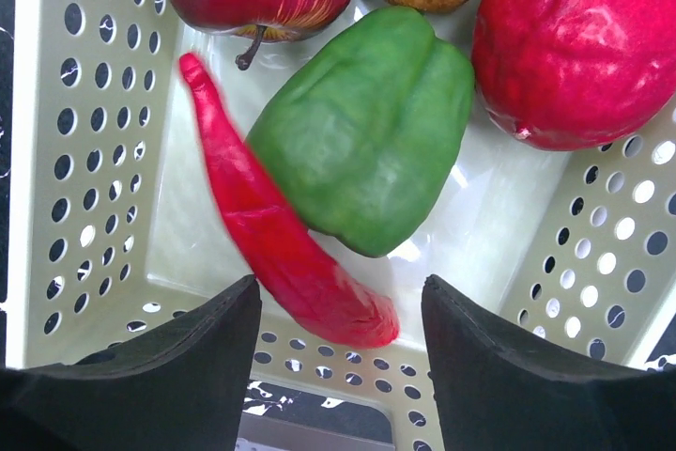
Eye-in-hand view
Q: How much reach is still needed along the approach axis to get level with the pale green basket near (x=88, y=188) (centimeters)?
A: Roughly 2.4 cm.
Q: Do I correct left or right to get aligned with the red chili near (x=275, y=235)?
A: I'm going with left.
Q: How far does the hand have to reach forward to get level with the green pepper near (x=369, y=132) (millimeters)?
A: 25 mm in the pointing direction.
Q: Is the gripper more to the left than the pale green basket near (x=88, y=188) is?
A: nope
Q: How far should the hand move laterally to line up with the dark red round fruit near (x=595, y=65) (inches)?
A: It comes to 3.3 in to the right.
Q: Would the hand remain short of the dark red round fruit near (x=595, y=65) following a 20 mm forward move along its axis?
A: yep
